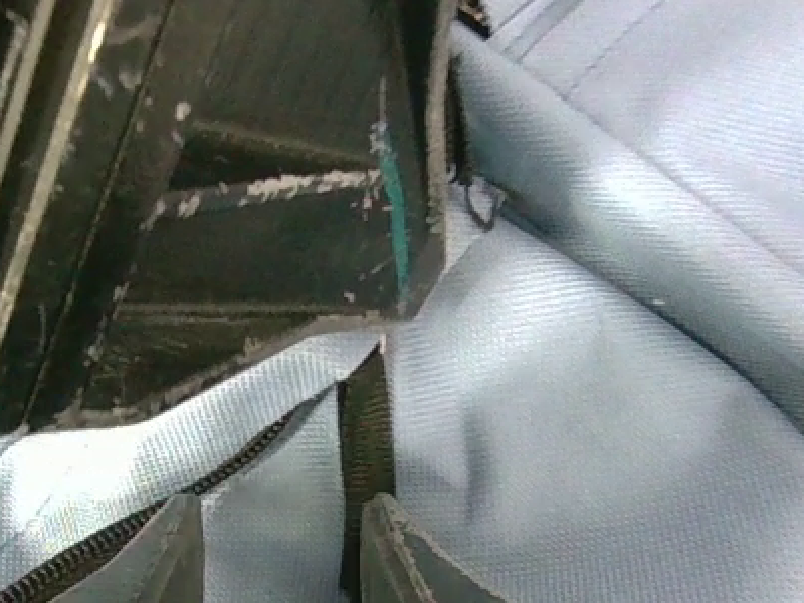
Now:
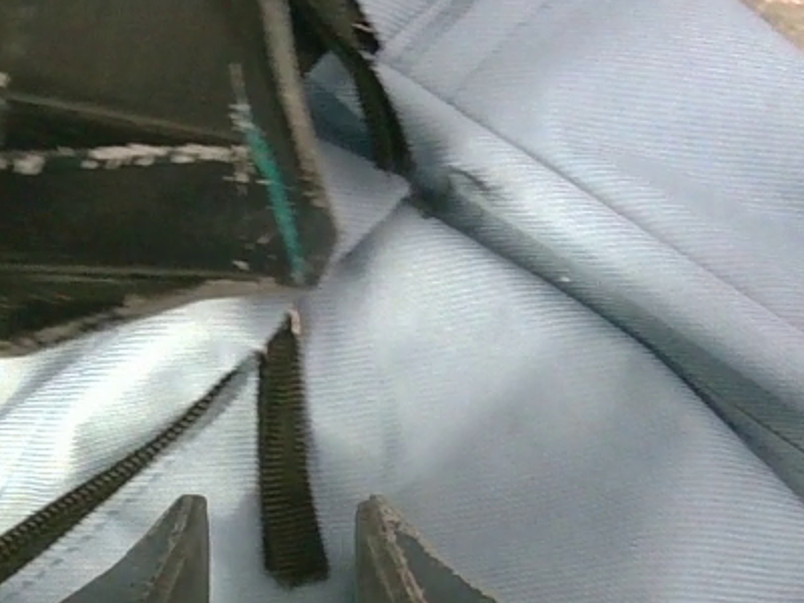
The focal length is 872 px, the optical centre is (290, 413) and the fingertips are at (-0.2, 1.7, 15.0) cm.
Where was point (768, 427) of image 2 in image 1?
out of view
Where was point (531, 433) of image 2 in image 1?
[624, 470]
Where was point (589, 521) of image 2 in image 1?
[685, 561]
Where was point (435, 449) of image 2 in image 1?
[523, 482]
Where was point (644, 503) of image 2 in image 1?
[743, 544]
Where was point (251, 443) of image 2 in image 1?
[328, 459]
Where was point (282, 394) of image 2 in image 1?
[365, 418]
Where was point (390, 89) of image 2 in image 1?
[501, 82]
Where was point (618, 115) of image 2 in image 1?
[733, 127]
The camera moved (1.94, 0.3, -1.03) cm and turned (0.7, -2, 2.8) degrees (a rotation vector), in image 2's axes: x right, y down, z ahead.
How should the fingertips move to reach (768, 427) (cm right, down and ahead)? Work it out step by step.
Same point in image 1: out of view, so can't triangulate
Depth ~ 14.9 cm
Right of the camera = (x - centre x) * depth / focal length = (768 - 290) * 14.9 / 872 = 8.2 cm
Down from the camera = (y - centre y) * depth / focal length = (427 - 413) * 14.9 / 872 = 0.2 cm
From the fingertips = (right, down, depth) - fingertips = (8.2, 0.2, 14.9) - (-0.2, 1.7, 15.0) = (8.4, -1.5, -0.1) cm
Would the fingertips close on that exact spot? no
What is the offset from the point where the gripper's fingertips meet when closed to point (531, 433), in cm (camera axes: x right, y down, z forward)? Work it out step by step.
Same point in image 1: (624, 470)
Lens distortion: small
Corrected for the turn = (624, 470) rotated by (-0.7, 2, -2.8) degrees = (662, 464)
Disparity in x = 662 - 531 = 131 px
Pixels from centre = 662 - 290 = 372 px
Depth = (focal length * move right - pixels from centre * move ahead) / disparity = (872 * 1.94 - 372 * (-1.03)) / 131 = (1691.68 - (-383.16)) / 131 = 2074.84 / 131 = 15.8 cm
Right of the camera = (x - centre x) * depth / focal length = (531 - 290) * 15.8 / 872 = 4.4 cm
Down from the camera = (y - centre y) * depth / focal length = (433 - 413) * 15.8 / 872 = 0.4 cm
From the fingertips = (right, down, depth) - fingertips = (4.4, 0.4, 15.8) - (-0.2, 1.7, 15.0) = (4.6, -1.3, 0.8) cm
Would the fingertips close on that exact spot? no
